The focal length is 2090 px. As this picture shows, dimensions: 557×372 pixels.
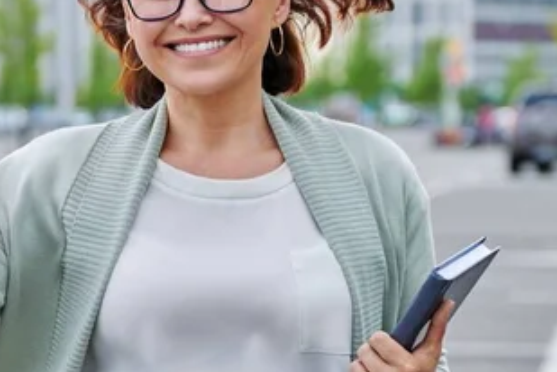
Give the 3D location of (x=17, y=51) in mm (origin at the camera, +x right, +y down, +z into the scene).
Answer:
(-8768, -4509, 69670)

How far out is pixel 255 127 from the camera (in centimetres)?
296

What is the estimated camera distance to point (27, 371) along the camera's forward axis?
2862 mm

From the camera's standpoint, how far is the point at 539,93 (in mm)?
37985

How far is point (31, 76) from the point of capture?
2681 inches

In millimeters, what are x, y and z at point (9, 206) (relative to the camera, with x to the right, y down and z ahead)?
(-370, 29, 2861)

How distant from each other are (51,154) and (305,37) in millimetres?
497

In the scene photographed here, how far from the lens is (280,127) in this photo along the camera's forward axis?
2943mm

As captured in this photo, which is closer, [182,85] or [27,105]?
[182,85]

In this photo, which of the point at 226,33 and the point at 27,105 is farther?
the point at 27,105

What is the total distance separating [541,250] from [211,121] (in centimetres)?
1689

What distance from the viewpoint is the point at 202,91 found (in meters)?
2.86

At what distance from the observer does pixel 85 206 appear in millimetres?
2846

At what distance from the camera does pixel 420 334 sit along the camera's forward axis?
2.73 m

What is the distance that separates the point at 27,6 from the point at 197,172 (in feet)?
222

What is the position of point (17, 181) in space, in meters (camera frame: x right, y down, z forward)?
(-0.36, -0.01, 2.87)

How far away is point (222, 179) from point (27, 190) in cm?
27

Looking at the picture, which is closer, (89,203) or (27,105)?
(89,203)

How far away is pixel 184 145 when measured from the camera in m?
2.92

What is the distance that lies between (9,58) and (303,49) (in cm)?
6721

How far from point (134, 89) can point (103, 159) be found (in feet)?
0.84
